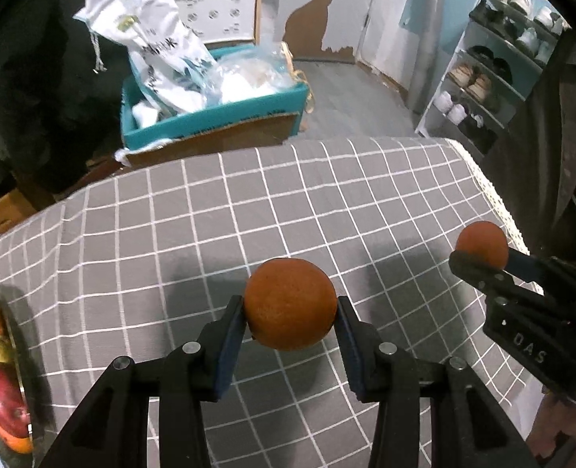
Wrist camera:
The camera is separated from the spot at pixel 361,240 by 25.2 centimeters.
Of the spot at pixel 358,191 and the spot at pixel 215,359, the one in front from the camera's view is the spot at pixel 215,359.
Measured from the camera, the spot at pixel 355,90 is 120.3 centimeters away.
